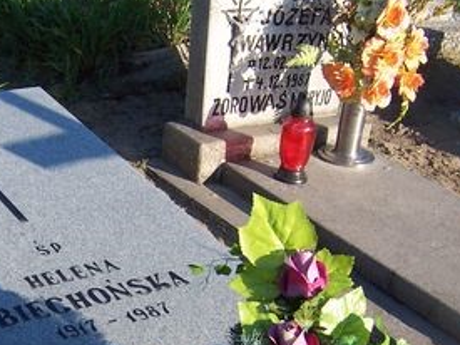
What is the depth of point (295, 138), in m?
2.690
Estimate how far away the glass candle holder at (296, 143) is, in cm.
273.6
